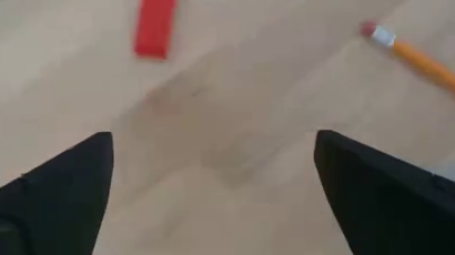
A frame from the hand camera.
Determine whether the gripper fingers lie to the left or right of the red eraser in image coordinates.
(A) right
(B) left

A

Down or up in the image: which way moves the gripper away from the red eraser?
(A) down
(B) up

A

